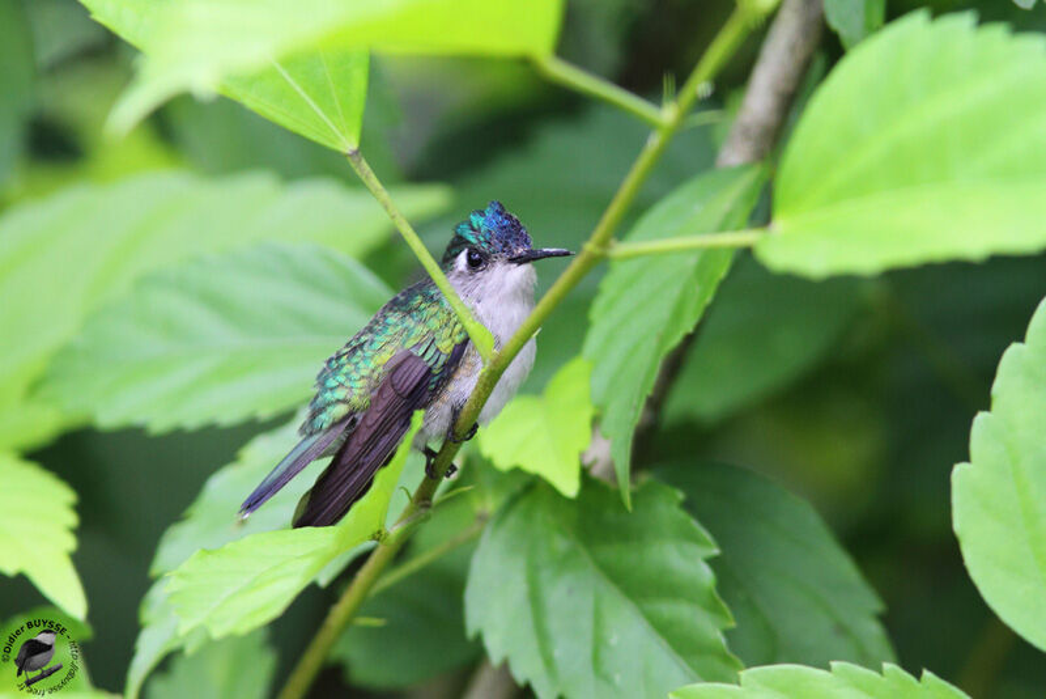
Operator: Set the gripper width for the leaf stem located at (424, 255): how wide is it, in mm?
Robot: Approximately 2 millimeters.
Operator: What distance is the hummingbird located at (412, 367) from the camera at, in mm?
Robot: Maybe 293 millimeters.
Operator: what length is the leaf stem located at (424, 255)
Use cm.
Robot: My estimate is 4.0 centimeters.
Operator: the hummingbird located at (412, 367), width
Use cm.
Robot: Just about 2.8 centimeters.
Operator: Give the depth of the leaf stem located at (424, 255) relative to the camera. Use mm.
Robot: Depth: 257 millimeters.
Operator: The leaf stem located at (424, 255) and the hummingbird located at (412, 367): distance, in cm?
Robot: About 4.0 centimeters, straight-line.
